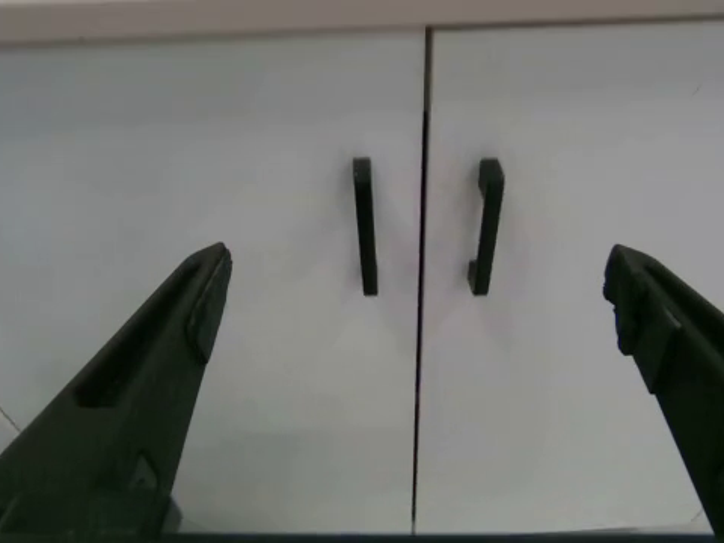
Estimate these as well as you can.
Please tell me the depth of the paired cupboard door handles near [365, 227] as seen from the camera.
[1] 118 millimetres
[2] 188 millimetres
[3] 299 millimetres
[4] 74 millimetres
3
For this image, determine the depth of the spot at pixel [172, 59].
[1] 497 millimetres
[2] 995 millimetres
[3] 248 millimetres
[4] 124 millimetres
3
Looking at this photo, what's the depth of the spot at pixel [551, 296]?
[1] 362 millimetres
[2] 620 millimetres
1
Depth estimate for the spot at pixel [47, 331], please.
[1] 788 millimetres
[2] 101 millimetres
[3] 200 millimetres
[4] 397 millimetres
4
